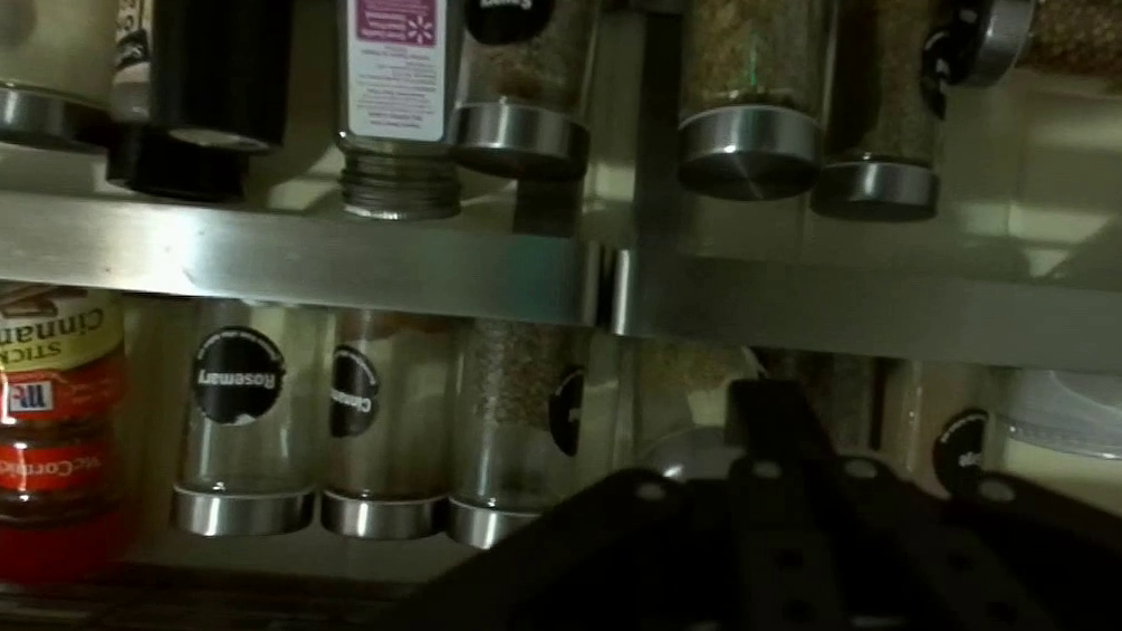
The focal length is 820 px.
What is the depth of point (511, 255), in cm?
23.1
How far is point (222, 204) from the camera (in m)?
0.306
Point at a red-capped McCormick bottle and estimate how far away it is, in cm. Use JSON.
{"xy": [47, 467], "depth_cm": 26.6}
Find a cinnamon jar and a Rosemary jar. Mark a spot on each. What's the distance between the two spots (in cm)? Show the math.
Cinnamon jar: at (383, 438), depth ≈ 27.2 cm
Rosemary jar: at (238, 422), depth ≈ 25.9 cm
Gap across the image ≈ 4.3 cm
Depth gap = 27.2 - 25.9 = 1.3 cm
Total distance = √(gap across the image² + depth gap²) = √(4.3² + 1.3²) = 4.5 cm
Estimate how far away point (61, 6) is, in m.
0.274
